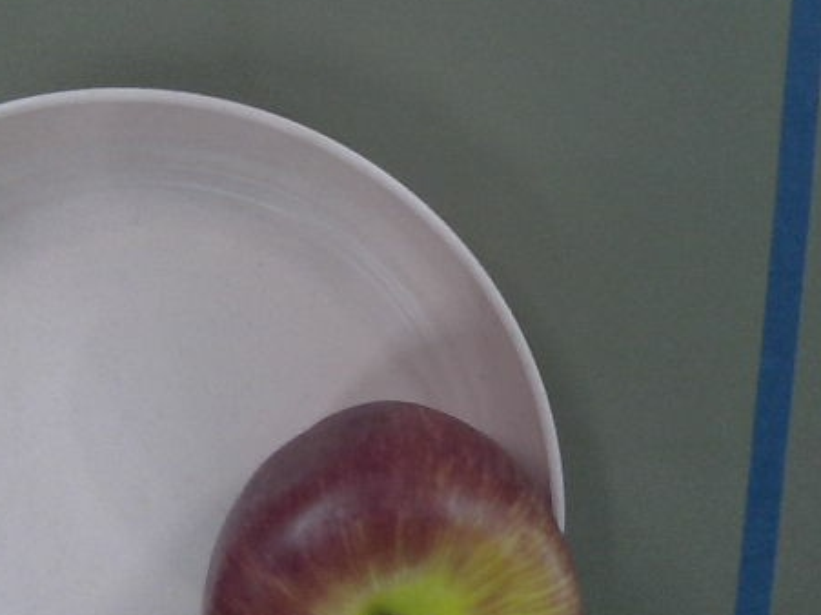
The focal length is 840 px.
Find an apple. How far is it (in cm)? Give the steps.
Position in the image: (388, 544)
Edges: (219, 536), (563, 536)
Size in the image = 563 - 219 = 344 px
Real size ~ 7.7 cm
Depth = focal length * real size / size in the image = 840 * 7.7 / 344 = 18.8 cm
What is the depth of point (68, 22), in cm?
21.7
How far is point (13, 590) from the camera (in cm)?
21.6
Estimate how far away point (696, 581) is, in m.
0.24
